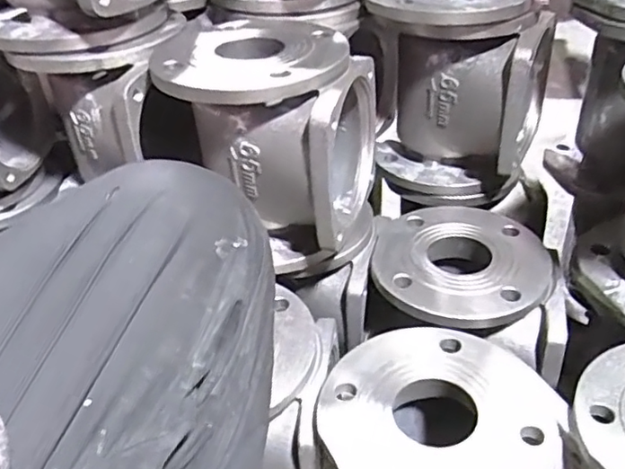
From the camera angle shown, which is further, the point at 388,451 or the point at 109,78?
the point at 109,78

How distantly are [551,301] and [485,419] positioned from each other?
0.160 meters

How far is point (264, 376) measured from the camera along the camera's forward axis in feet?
1.321

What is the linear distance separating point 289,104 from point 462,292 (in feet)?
0.772

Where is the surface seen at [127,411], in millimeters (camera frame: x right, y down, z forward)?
(-92, 87, 305)

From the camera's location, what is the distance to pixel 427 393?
1.655ft

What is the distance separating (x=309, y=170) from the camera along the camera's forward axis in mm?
517

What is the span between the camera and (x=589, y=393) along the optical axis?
0.466m

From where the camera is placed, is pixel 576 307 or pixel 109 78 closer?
pixel 109 78

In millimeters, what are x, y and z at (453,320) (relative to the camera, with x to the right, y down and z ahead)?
(127, 77, 543)

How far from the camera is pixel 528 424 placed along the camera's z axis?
450 mm

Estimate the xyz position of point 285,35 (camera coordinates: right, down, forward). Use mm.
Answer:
(-26, -194, 594)

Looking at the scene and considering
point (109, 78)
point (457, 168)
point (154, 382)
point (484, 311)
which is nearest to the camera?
point (154, 382)

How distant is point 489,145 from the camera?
26.11 inches

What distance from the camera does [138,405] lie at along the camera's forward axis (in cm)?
30.6

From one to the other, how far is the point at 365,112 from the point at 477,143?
0.500ft

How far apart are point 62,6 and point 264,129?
22.6 centimetres

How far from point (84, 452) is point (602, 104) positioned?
1.959 feet

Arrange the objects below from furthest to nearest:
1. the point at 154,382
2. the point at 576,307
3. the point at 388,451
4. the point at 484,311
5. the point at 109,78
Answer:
the point at 576,307
the point at 109,78
the point at 484,311
the point at 388,451
the point at 154,382

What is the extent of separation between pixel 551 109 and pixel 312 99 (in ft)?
3.122

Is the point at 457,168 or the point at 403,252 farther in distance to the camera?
the point at 457,168

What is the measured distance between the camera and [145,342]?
31.2 centimetres

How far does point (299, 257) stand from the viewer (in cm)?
60.2
